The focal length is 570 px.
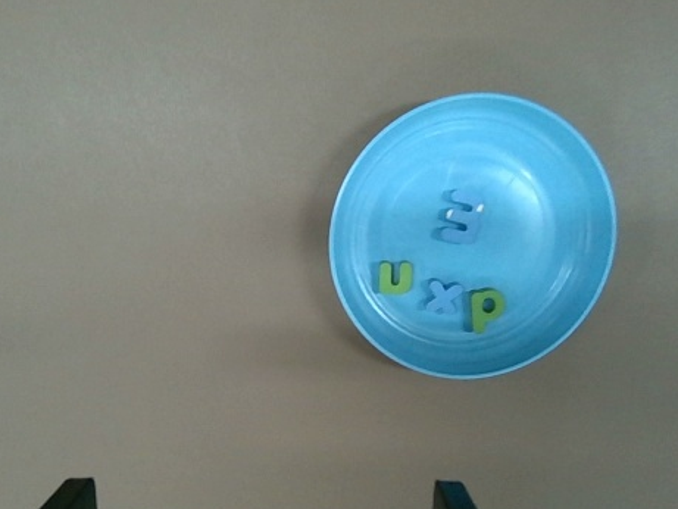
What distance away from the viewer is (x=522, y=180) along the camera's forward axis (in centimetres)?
42.2

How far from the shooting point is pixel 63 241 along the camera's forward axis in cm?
41.2

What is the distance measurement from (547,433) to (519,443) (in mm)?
23

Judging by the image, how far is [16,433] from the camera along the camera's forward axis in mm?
430

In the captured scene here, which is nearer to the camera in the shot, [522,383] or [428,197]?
[428,197]

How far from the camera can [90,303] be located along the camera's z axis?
0.419m

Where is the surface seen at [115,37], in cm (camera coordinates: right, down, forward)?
(-15.5, -15.0, 39.4)

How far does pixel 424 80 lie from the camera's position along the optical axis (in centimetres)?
41.2

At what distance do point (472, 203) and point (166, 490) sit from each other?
1.082 feet

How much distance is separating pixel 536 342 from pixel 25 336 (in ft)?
1.266

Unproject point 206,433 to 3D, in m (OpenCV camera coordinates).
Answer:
(-0.106, 0.143, 0.440)

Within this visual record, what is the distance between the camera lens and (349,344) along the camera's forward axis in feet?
1.431

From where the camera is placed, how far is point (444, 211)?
42.2cm

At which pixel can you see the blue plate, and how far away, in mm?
(537, 183), 422 mm

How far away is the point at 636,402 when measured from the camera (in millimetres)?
456

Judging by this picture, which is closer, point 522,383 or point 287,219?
point 287,219

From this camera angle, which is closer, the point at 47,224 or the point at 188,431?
the point at 47,224
